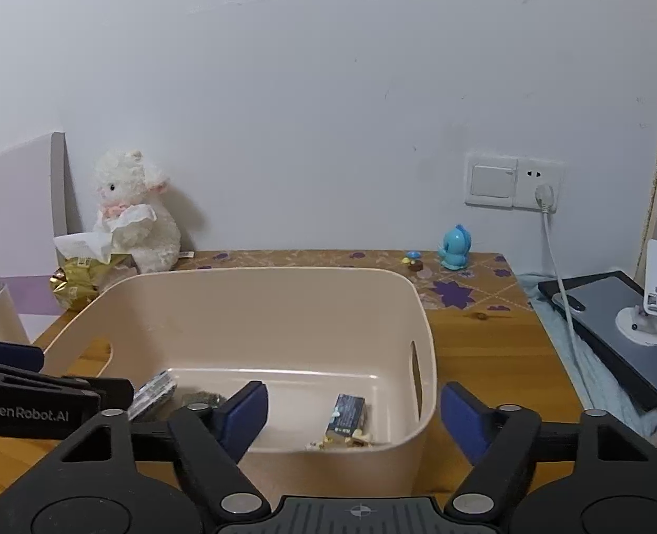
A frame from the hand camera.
Q1. Which one's nearer, the surface at (162, 111) or the surface at (553, 0)?
A1. the surface at (553, 0)

Q2. what depth is the surface at (357, 473) at
A rough figure will do.
A2. about 18 cm

Q3. What's the range from the camera to the surface at (650, 301)? A rough figure will do.
A3. about 40 cm

Q4. quick q: the surface at (593, 80) under 100 cm from the cam? (Y/N)
A4. Y

Q5. camera to the surface at (107, 202) distance pls
A rough figure will do.
A5. about 59 cm

Q6. Compute the depth of the surface at (555, 269) in camera coordinates. A rough figure will do.
A6. about 65 cm

